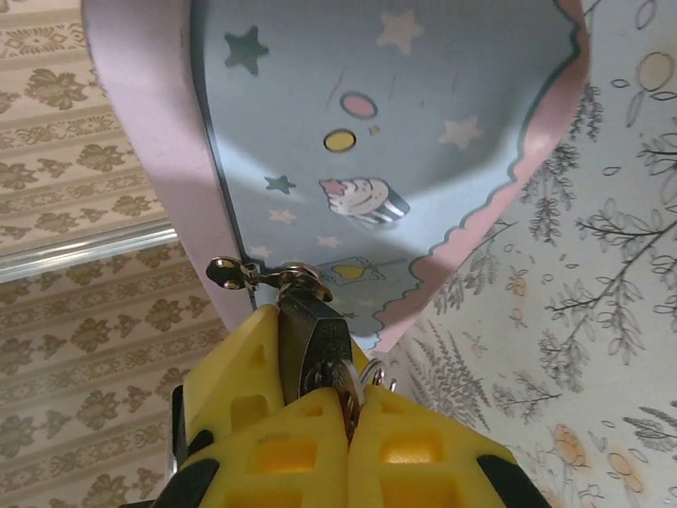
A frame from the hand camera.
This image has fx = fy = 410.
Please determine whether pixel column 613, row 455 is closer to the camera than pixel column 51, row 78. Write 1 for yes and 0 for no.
1
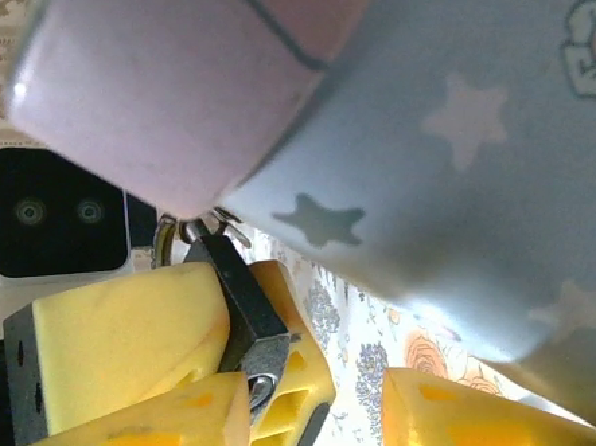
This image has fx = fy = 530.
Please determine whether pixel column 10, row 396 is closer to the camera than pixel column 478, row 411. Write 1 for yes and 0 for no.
0
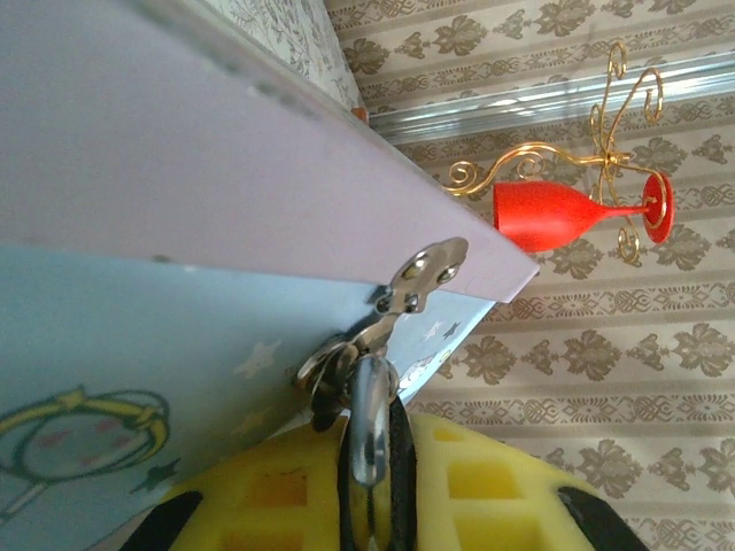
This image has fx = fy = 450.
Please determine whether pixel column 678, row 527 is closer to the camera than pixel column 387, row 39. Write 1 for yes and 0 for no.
1
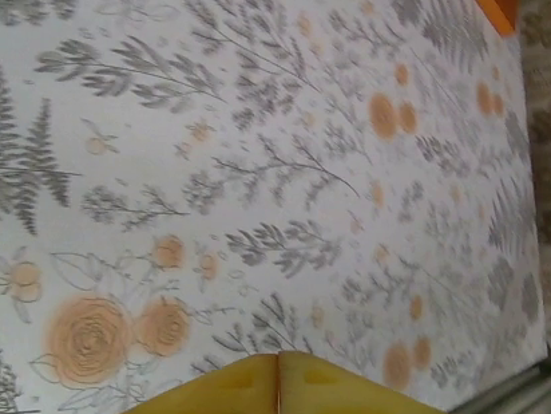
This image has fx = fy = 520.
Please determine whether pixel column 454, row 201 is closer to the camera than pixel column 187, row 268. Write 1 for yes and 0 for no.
0
